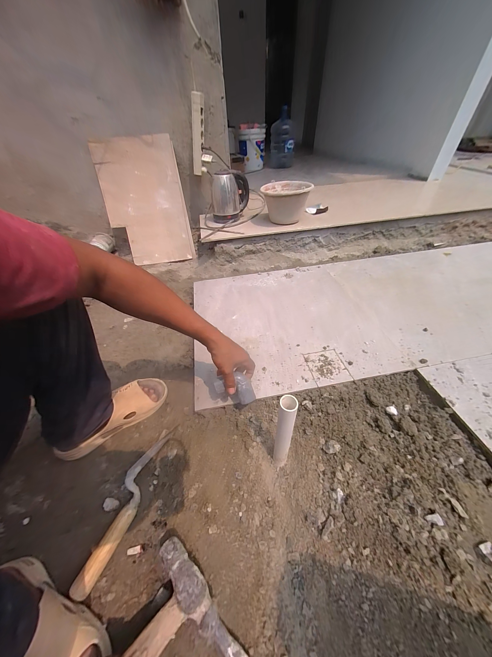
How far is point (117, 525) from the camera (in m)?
0.397
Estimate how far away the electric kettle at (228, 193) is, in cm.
113.3
